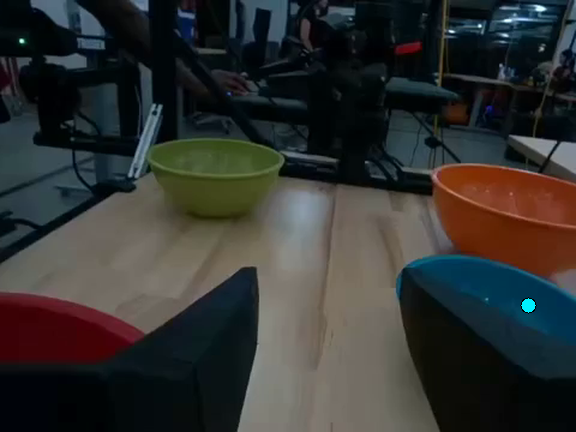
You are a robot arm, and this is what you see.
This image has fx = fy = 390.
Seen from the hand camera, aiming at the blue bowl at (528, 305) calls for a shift down.
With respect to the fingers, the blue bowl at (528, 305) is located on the right.
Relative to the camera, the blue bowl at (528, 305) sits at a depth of 33.3 cm.
